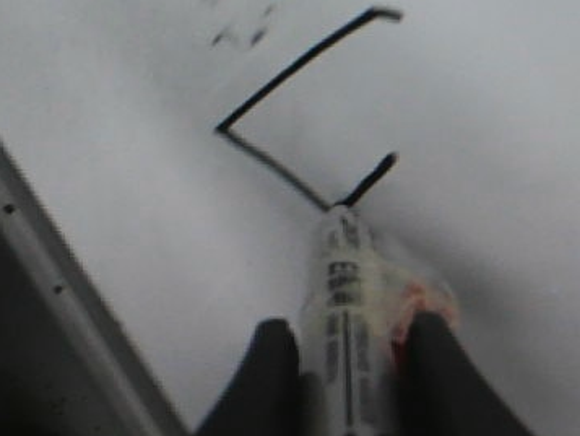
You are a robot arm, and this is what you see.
How far from the camera would you say pixel (535, 319) is? Measure in centimeters.
17.9 cm
Where along the depth axis is pixel (525, 275), counting from the camera? Measure in centimeters.
17.8 cm
depth of pixel (7, 365)
Measure in centimeters.
115.3 cm
What is the true 3D distance from pixel (7, 365) to pixel (403, 226)? Measure in centimeters.
106.3 cm
